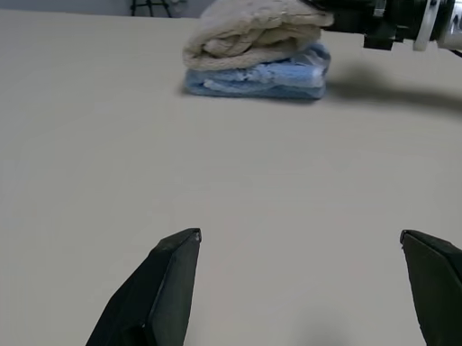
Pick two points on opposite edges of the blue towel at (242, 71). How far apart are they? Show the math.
True size ≈ 16.9 cm
Edge pixels: (188, 71), (326, 71)
Apparent size = 326 - 188 = 138 px
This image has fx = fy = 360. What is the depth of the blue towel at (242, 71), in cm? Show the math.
Depth = focal length · true size / apparent size = 360 · 16.9 / 138 = 44.1 cm
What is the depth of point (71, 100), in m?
0.457
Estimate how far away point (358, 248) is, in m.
0.251
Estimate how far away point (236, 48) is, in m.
0.405
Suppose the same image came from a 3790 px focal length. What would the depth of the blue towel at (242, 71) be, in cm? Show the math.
Depth = focal length · true size / apparent size = 3790 · 16.9 / 138 = 464.1 cm
